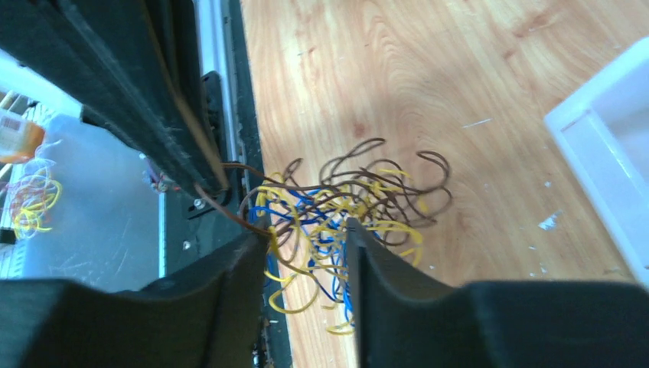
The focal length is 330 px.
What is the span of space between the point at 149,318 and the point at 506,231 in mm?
251

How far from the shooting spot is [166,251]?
39.7 cm

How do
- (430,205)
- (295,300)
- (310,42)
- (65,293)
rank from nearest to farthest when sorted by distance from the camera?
1. (65,293)
2. (430,205)
3. (295,300)
4. (310,42)

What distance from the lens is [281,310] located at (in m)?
0.299

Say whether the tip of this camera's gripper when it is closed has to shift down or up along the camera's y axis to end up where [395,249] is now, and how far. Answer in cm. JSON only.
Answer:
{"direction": "down", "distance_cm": 3.6}

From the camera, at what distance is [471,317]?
3.3 cm

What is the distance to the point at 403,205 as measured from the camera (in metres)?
0.281

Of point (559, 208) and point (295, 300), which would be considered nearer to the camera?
point (559, 208)

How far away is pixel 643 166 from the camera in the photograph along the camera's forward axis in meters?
0.211

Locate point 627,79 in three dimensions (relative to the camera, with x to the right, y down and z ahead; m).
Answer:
(0.167, -0.056, 0.178)

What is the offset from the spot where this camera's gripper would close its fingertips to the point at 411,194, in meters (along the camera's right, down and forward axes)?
(0.082, -0.009, 0.131)

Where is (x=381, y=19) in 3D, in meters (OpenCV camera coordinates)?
(0.064, -0.174, 0.351)

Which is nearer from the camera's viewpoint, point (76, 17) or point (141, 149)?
point (76, 17)

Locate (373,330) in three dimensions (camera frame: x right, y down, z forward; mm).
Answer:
(11, 31, 68)

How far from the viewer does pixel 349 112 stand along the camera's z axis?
336 millimetres

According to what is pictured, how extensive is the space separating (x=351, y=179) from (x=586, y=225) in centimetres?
17.9

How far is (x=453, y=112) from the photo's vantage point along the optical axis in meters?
0.284

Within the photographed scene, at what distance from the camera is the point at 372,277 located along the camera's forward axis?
0.082 m

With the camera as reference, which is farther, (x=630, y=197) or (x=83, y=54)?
(x=630, y=197)

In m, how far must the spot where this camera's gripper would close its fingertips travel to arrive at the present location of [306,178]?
0.190

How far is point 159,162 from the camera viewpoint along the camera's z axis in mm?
104

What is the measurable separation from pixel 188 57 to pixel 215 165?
0.128 feet

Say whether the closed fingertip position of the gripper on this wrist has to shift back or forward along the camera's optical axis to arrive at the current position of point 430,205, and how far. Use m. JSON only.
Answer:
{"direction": "forward", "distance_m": 0.122}

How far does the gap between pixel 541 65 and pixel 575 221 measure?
0.126 m

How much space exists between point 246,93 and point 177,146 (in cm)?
36.3

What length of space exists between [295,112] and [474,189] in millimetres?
205

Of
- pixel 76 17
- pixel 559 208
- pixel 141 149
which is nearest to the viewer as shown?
pixel 76 17
